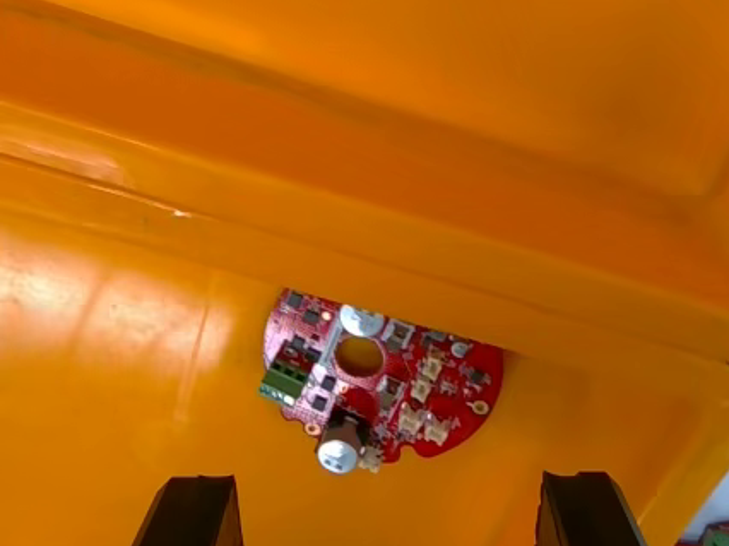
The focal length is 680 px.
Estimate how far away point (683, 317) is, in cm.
17.8
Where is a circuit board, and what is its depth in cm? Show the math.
Location: (423, 391)
Edges: (264, 360), (483, 422)
Span in pixels = sqrt((483 - 264)^2 + (422 - 360)^2) = 228 px
Physical span: about 8.8 cm
Depth = focal length * physical span / span in pixels = 680 * 8.8 / 228 = 26.2 cm
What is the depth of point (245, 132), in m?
0.183
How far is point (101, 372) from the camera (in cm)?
27.1
